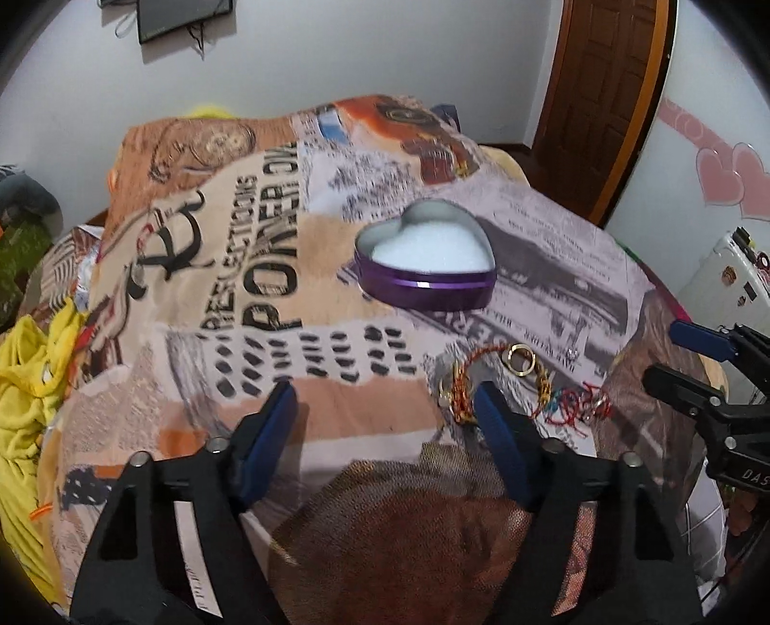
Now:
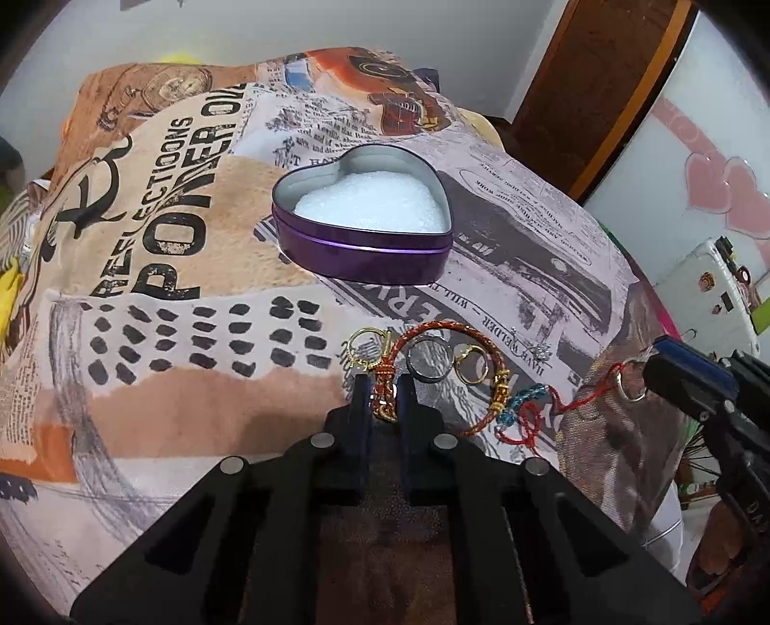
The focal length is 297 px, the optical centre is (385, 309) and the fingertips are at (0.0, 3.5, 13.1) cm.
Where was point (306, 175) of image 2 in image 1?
[377, 230]
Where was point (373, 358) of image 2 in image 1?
[447, 364]
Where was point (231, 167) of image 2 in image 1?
[309, 224]
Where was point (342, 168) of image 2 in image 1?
[403, 222]
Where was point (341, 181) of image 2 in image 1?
[404, 232]
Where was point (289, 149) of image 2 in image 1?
[353, 206]
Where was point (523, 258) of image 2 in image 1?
[552, 281]
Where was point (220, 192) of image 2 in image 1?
[304, 244]
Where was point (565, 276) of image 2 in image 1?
[587, 292]
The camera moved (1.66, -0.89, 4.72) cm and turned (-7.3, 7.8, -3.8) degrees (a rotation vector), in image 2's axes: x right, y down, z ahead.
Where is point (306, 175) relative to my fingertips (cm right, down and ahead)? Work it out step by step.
Same point in image 1: (377, 230)
Lens distortion: too large to triangulate
Depth by eye ≈ 15.9 cm
Right of the camera ≈ -4.7 cm
Down from the camera ≈ -8.0 cm
From the fingertips = (right, down, depth) − fingertips = (-4.7, -8.0, 15.9) − (0.0, 3.5, 13.1) = (-4.7, -11.5, 2.8) cm
Would closing now pinch that exact spot? no
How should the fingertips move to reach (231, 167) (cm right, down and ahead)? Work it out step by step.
Same point in image 1: (309, 224)
Lens distortion: too large to triangulate
Depth by eye ≈ 16.4 cm
Right of the camera ≈ -10.4 cm
Down from the camera ≈ -9.6 cm
From the fingertips = (right, down, depth) − fingertips = (-10.4, -9.6, 16.4) − (0.0, 3.5, 13.1) = (-10.4, -13.1, 3.3) cm
Would closing now pinch that exact spot? no
